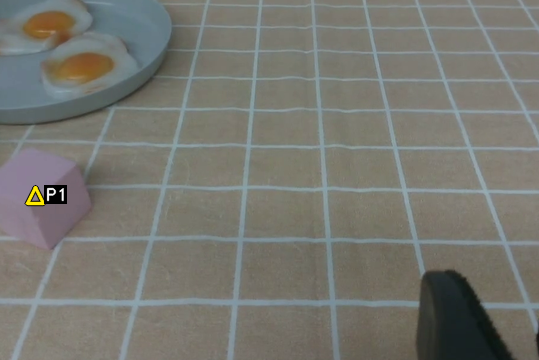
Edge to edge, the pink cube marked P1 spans 5.3 cm.
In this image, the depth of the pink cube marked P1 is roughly 26.7 cm.
